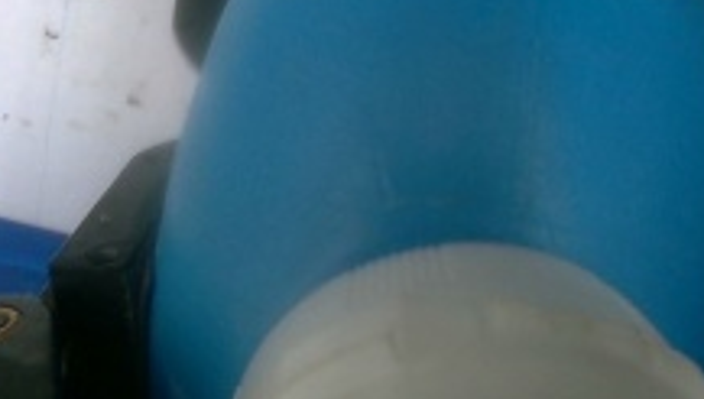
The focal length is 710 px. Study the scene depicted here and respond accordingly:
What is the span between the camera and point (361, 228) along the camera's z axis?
70 millimetres

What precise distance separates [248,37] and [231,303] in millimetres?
29

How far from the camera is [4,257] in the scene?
334 millimetres

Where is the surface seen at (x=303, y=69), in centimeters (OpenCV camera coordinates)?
(-0.5, -1.4, 7.3)

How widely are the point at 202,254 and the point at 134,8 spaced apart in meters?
0.284

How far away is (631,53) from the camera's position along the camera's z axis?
7.2 cm

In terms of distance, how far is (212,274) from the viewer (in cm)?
7.6

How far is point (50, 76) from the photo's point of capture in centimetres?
34.2

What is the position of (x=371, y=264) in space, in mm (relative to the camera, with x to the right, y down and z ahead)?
(2, 6, 67)

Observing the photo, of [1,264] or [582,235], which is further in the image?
[1,264]

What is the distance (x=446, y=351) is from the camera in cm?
5.6

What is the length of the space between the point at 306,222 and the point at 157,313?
22 mm

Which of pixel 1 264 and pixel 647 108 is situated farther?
pixel 1 264

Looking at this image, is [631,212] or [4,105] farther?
[4,105]

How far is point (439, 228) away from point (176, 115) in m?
0.296

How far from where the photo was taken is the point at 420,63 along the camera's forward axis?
0.070 meters

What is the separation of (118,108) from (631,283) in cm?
31.5

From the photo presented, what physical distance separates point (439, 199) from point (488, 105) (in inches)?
0.41

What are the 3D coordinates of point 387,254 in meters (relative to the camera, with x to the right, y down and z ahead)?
(0.003, 0.005, 0.069)

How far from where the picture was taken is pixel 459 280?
62 mm

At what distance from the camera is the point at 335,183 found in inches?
2.81
